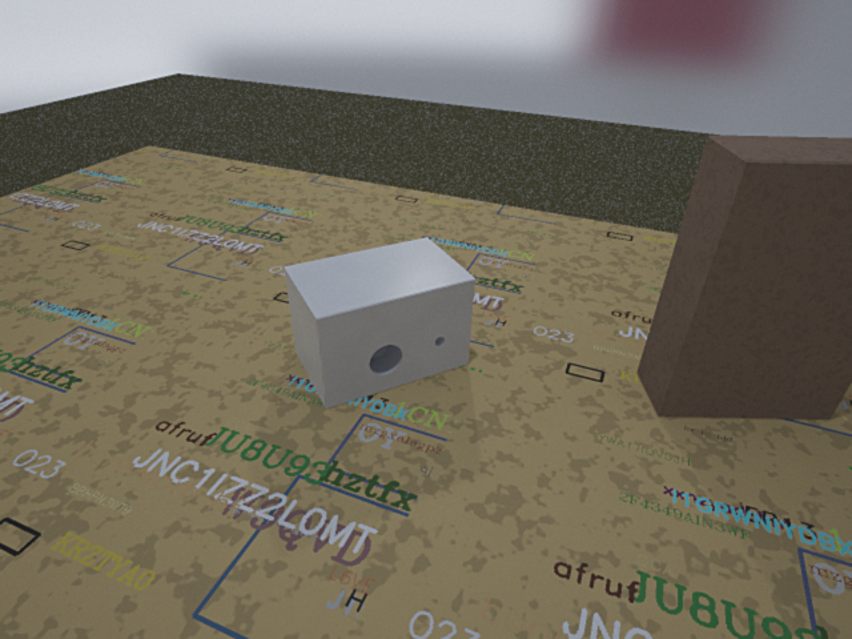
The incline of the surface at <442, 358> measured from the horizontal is 90°.
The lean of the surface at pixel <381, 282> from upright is 90°.
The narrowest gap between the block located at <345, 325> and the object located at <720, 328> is 81 mm.
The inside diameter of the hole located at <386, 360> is 16 mm.
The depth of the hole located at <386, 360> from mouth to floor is 13 mm.
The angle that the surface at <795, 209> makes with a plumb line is 0°.
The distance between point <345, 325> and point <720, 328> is 147 mm.
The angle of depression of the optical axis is 34°.
